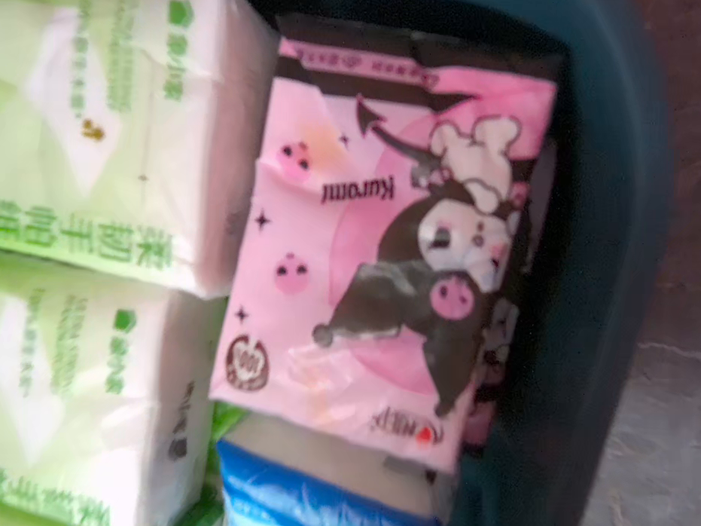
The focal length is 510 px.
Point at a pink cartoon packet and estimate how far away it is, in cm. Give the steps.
Pixel: (405, 118)
Endpoints: (250, 216), (508, 265)
Size in the image = √((508 − 250)² + (265 − 216)²) = 263 px
Actual size ≈ 4.7 cm
Depth = focal length × actual size ÷ size in the image = 510 × 4.7 ÷ 263 = 9.1 cm
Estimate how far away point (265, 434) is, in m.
0.106
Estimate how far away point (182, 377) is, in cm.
10.4
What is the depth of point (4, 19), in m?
0.093
